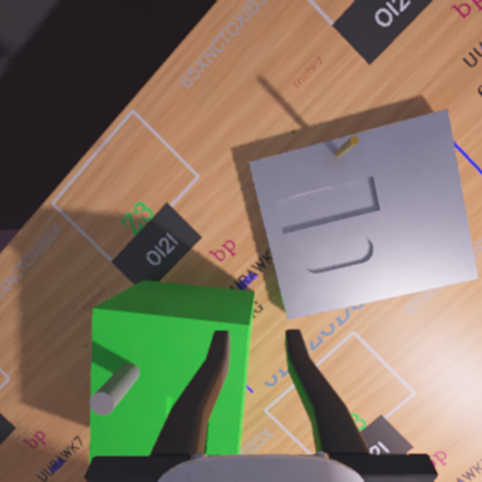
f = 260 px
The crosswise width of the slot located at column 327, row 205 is 3.0 centimetres.
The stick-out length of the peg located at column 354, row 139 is 4.3 centimetres.
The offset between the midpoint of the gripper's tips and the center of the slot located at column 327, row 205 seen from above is 9.0 centimetres.
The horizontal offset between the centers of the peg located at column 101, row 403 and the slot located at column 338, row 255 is 18.1 centimetres.
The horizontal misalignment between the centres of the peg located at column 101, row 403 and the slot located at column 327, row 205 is 19.5 centimetres.
